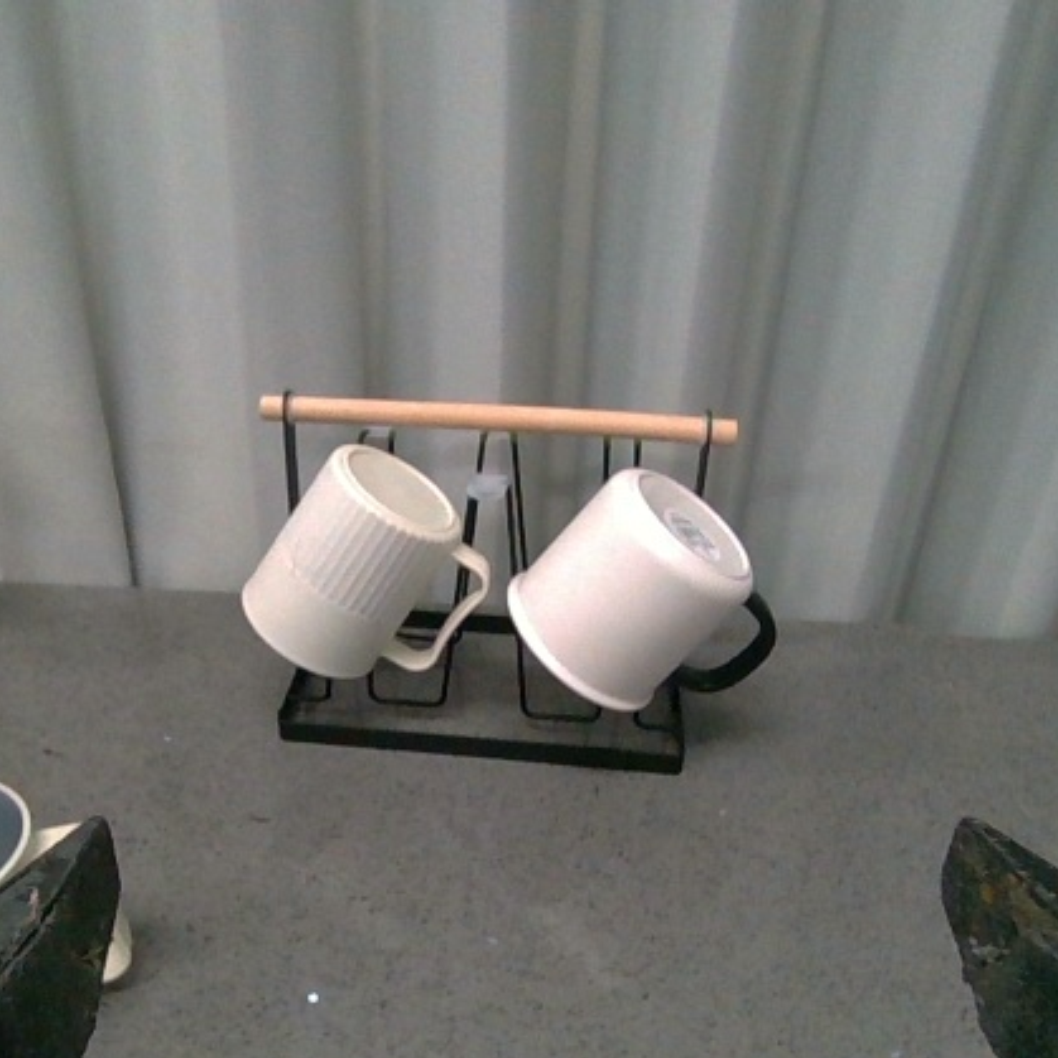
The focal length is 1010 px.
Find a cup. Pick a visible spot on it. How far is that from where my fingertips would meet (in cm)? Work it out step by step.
Where the fingertips would meet: pixel (507, 844), depth ≈ 10.0 cm
Cup: pixel (372, 529), depth ≈ 47.8 cm
Forward = object depth − fingertip depth = 47.8 − 10.0 = 37.8 cm
Right of the fingertips ≈ -3.4 cm
Down from the fingertips ≈ -6.5 cm
Distance = √(forward² + right² + down²) = √(37.8² + (-3.4)² + (-6.5)²) = 38.5 cm
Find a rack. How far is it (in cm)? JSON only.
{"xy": [486, 705], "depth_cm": 59.1}
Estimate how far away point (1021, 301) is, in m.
0.60
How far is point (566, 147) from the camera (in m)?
0.59
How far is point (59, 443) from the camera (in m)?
0.66
